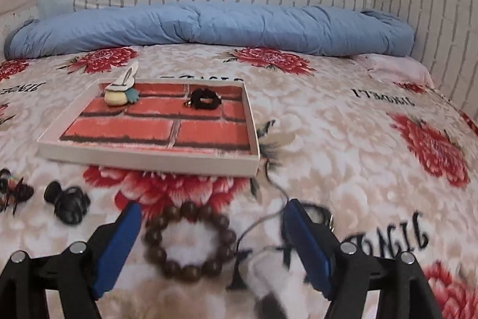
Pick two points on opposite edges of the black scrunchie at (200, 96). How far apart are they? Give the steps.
True size ~ 5.9 cm
Edge pixels: (190, 98), (220, 98)
Apparent size = 220 - 190 = 30 px
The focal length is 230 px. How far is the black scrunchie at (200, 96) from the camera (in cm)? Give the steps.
Depth = focal length * true size / apparent size = 230 * 5.9 / 30 = 45.2 cm
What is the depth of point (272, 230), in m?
0.234
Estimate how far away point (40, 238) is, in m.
0.194
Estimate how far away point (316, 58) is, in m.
0.773
